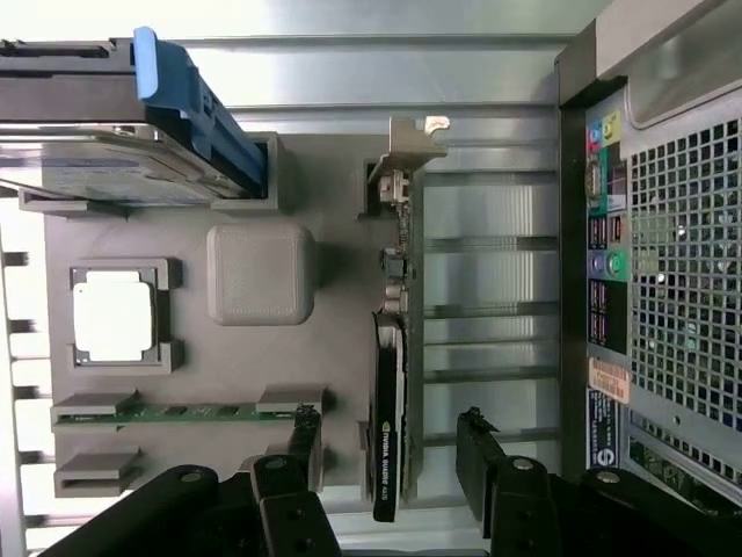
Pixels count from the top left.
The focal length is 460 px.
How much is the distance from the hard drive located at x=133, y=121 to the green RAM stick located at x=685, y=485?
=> 254 mm
